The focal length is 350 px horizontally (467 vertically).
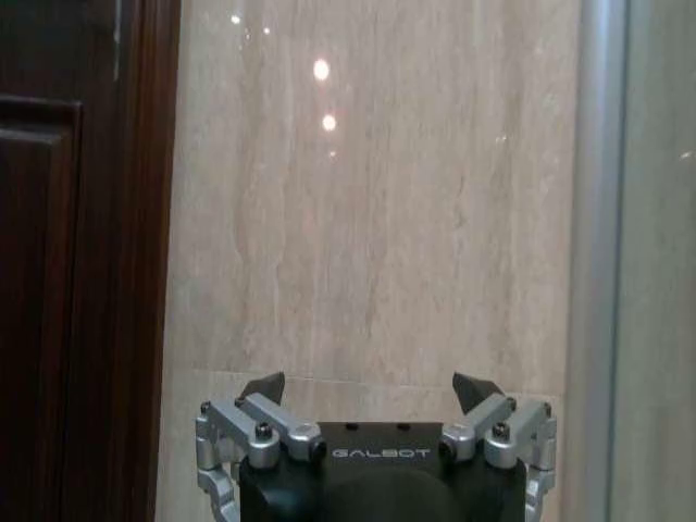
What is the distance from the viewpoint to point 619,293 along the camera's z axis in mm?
416

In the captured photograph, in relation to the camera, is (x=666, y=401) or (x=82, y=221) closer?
(x=666, y=401)

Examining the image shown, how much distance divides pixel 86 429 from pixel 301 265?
0.39 m

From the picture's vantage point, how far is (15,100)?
52.6 cm

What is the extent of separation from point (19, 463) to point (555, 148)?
2.750ft

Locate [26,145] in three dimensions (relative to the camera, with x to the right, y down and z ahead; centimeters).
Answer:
(-49.1, -14.0, 52.6)

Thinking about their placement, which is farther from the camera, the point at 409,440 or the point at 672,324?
the point at 672,324

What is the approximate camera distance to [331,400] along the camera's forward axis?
17.27 inches

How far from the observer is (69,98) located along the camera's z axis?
0.53 metres

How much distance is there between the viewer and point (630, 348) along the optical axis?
0.43 meters

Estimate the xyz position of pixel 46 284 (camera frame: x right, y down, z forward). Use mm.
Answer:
(-463, 17, 526)

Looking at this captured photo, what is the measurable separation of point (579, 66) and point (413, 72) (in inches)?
8.58

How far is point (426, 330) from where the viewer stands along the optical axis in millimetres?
446

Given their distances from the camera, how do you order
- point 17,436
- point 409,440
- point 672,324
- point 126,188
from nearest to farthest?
point 409,440 < point 126,188 < point 672,324 < point 17,436

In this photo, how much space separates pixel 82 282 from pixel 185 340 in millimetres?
229

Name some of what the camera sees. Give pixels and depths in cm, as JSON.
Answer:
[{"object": "pale tiled wall", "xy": [370, 218], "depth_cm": 44.5}]

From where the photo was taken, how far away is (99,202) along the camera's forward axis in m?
0.53

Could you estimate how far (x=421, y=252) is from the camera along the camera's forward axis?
44.8 centimetres
